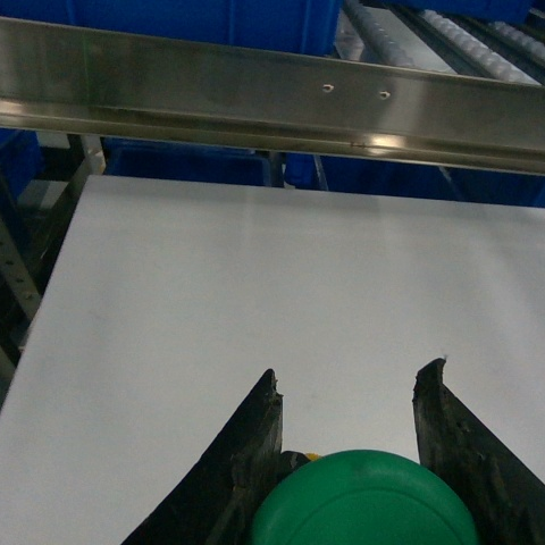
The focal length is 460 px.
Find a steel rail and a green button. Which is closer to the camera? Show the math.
Steel rail: pixel (301, 109), depth: about 45.0 cm
Green button: pixel (362, 500), depth: about 6.7 cm
Depths: 6.7 < 45.0
Closer to the camera: green button
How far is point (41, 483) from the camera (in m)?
0.326
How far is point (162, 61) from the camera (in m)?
0.402
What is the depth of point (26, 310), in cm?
86.1
